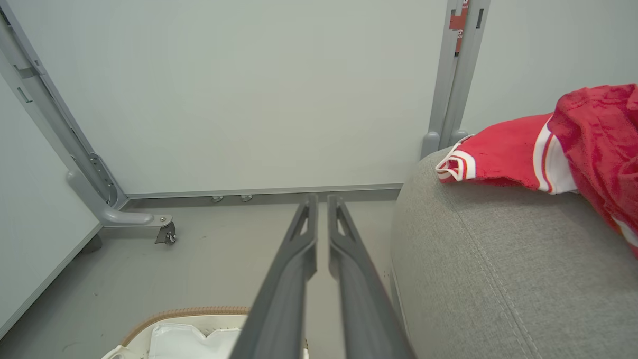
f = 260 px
Q: What's the range from the camera to the point at (502, 139)? Answer in m. No need to be exact.
A: 0.31
Q: Checking: how far is the point at (144, 284) from my camera right now? Answer in m. No need to be exact.
A: 0.66
Q: Going by depth from the camera, is the point at (196, 214) the nearer one relative to the point at (565, 213)?
A: nope
Q: Could you check which is nearer to the camera, the point at (432, 160) or the point at (249, 263)?
A: point at (432, 160)
Q: Give the depth of the point at (582, 357) relative to the camera. Answer in m. No need to be exact.
A: 0.16
